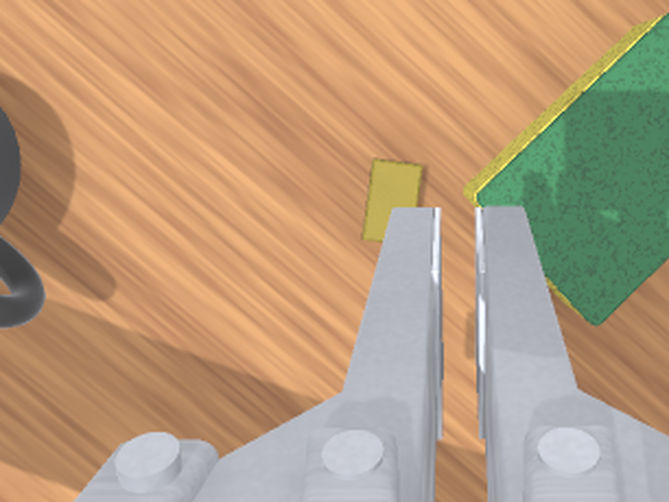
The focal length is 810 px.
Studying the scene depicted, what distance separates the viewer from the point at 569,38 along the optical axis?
11.96 inches

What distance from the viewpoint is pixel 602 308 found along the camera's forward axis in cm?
28.0

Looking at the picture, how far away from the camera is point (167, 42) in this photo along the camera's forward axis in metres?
0.307

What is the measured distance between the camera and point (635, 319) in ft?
1.049

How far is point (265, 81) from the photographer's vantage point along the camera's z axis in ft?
1.013

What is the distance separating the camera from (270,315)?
12.67 inches

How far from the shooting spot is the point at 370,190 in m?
0.302

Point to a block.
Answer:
[390,193]

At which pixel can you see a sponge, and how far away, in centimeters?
(630,162), 27.2 centimeters
